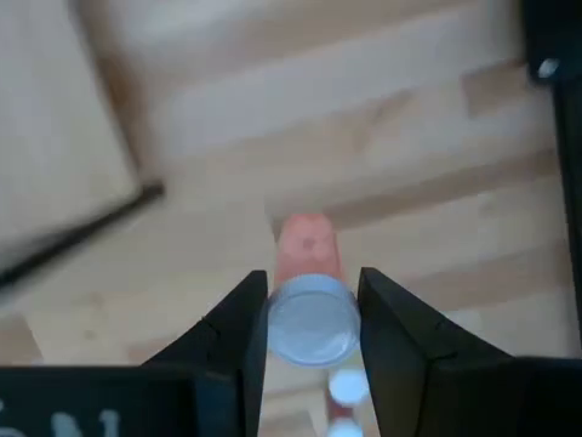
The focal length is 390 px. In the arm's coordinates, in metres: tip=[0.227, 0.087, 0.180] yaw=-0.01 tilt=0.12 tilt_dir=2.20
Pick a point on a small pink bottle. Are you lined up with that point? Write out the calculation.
Small pink bottle: pixel (309, 302)
Spot straight below the gripper: (305, 288)
Offset right in the image: about 0.001 m
Offset up in the image: about 0.003 m
Image right, in the arm's axes = (cos(yaw), sin(yaw)) = (cos(-0.01), sin(-0.01)) = (1.000, -0.010)
Image up, in the arm's axes = (-sin(yaw), cos(yaw)) = (0.010, 1.000)
Move = offset right * image right + offset up * image up = 0.001 * (1.000, -0.010) + 0.003 * (0.010, 1.000) = (0.001, 0.003) m
Goal = tip + move = (0.227, 0.087) + (0.001, 0.003) = (0.228, 0.090) m
Distance to move = sqrt(0.001^2 + 0.003^2) = 0.003 m
Lined up (within 0.02 m)? 0.003 < 0.02, so yes
